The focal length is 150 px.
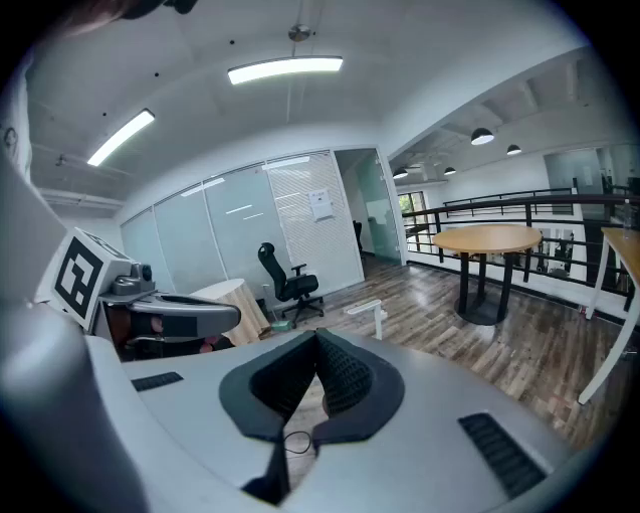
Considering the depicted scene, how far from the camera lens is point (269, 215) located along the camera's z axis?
7.407 ft

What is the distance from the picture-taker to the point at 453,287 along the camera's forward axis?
1578mm

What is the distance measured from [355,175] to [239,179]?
2640 millimetres

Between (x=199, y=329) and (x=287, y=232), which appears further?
(x=287, y=232)

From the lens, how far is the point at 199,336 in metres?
0.103

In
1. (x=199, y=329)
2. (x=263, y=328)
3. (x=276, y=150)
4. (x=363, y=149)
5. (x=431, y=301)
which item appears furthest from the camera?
(x=363, y=149)

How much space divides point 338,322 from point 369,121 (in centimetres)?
365.4

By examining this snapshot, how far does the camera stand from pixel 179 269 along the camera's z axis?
79.35 inches

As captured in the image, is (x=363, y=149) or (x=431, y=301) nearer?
(x=431, y=301)

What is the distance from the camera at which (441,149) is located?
12.073 ft

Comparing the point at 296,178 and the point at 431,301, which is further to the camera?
the point at 296,178

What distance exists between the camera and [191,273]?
81.56 inches

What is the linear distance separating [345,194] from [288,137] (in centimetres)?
140.4

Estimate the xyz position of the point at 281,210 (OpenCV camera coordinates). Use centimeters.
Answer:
(-60.0, -72.0, 228.6)

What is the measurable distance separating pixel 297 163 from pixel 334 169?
620 millimetres

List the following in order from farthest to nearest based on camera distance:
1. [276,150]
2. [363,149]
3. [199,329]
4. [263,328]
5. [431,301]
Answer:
[363,149], [276,150], [263,328], [431,301], [199,329]

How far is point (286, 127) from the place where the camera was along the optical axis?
2.133m

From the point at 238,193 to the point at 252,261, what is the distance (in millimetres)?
1103

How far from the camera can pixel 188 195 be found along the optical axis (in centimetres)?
193.6

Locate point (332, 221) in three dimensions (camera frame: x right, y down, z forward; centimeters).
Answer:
(19.9, -57.2, 245.5)

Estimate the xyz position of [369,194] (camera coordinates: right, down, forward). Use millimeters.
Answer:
(1117, -1396, 3202)

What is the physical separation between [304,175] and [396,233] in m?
2.015

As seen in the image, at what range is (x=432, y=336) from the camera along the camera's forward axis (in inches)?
41.90
